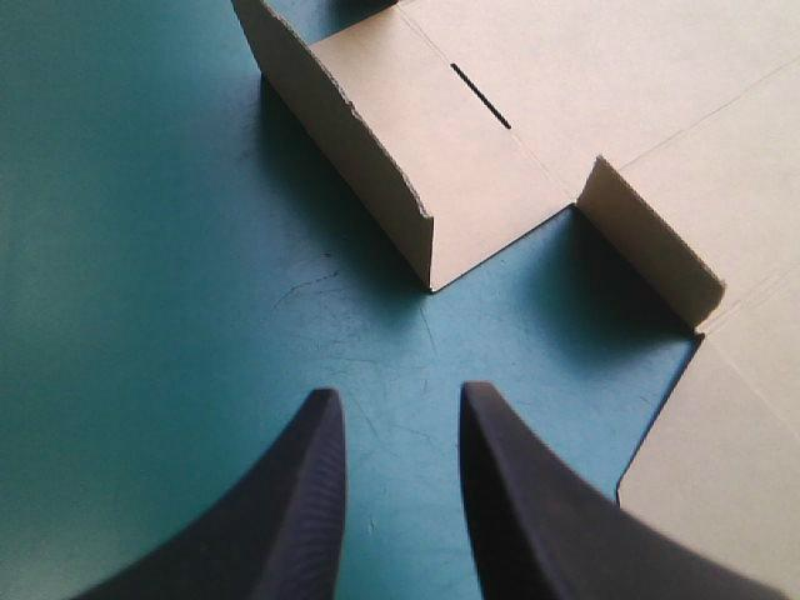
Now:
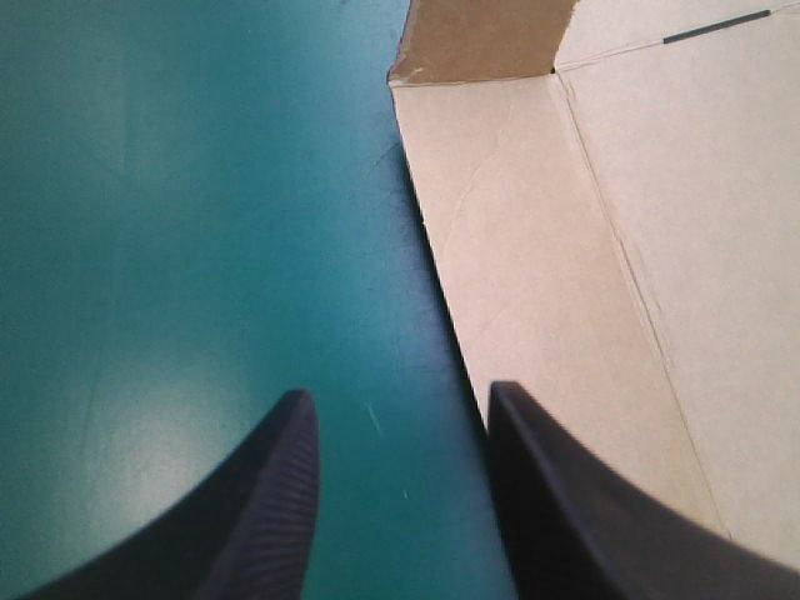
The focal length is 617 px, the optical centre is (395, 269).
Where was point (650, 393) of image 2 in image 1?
hidden
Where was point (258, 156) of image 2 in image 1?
[147, 304]
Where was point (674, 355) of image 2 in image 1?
hidden
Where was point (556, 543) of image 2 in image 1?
on the gripper
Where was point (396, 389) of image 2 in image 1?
hidden
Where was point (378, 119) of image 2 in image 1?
[274, 266]
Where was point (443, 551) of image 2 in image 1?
out of view
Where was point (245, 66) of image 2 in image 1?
[141, 215]
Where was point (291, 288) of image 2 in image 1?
[174, 444]
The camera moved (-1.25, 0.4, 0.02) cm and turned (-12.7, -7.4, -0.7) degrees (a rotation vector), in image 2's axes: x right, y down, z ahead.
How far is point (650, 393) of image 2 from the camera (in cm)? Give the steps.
Same point in image 1: hidden, so can't triangulate
Depth ≈ 30.0 cm
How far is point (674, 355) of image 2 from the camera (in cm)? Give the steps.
Same point in image 1: hidden, so can't triangulate
Depth ≈ 30.3 cm
